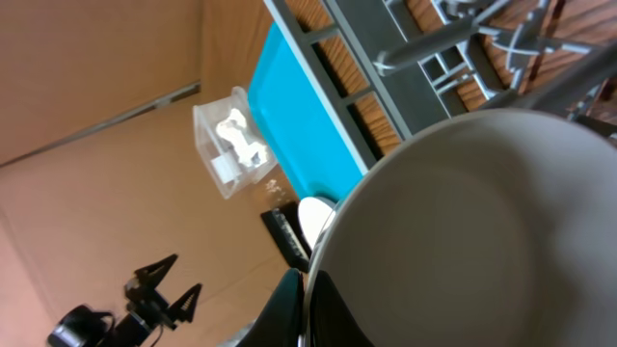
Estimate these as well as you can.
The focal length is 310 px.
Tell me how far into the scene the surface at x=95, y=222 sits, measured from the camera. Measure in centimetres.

97 centimetres

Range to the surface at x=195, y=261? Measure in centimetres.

105 centimetres

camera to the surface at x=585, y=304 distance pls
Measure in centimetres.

12 centimetres

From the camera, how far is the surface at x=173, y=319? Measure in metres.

0.59 metres

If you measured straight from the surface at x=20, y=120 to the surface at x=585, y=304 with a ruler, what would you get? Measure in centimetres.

95 centimetres

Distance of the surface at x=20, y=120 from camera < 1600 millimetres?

Yes

